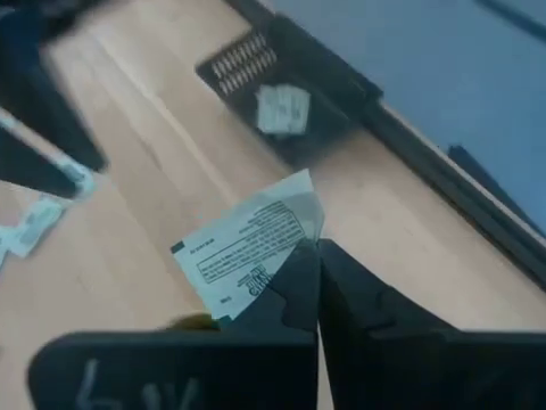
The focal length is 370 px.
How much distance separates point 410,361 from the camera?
46 mm

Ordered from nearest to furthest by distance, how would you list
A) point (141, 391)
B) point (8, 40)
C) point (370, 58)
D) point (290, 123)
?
1. point (141, 391)
2. point (8, 40)
3. point (290, 123)
4. point (370, 58)

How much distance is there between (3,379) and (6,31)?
307 mm

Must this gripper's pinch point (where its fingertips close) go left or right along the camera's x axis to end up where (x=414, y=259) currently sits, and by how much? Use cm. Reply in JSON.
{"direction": "right", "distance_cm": 11.4}

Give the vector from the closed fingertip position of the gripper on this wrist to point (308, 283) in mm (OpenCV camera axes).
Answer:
(-3, -1, -30)

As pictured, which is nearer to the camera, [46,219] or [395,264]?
[395,264]

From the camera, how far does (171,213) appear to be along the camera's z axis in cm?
36.9

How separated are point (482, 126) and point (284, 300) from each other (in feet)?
4.862

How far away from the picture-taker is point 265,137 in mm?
353

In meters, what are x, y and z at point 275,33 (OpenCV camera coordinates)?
(0.003, -0.187, 0.397)

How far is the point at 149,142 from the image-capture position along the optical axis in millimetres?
406

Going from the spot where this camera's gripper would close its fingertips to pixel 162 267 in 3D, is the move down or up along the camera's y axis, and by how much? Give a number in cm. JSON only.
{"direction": "down", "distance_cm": 4.1}

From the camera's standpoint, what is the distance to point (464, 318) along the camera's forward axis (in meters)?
0.298

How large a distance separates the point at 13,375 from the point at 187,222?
0.203 meters

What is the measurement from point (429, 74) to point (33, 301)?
150.2 centimetres

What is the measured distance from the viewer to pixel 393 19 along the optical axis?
1581mm

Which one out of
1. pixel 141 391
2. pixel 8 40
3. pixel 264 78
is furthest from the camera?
pixel 264 78

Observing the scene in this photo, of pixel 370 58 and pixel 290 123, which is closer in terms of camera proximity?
pixel 290 123

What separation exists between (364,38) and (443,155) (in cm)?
139.5

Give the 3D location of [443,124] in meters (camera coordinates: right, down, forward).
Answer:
(0.619, -0.292, 1.326)

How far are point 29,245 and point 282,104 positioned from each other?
30.0 cm

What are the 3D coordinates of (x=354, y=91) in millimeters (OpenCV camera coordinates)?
(79, -109, 353)

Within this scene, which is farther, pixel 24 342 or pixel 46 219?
pixel 46 219

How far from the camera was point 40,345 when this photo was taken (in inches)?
13.08

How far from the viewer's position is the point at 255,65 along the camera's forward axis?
41.2 centimetres

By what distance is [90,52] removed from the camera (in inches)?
18.65

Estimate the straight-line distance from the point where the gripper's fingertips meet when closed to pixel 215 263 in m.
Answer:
0.033
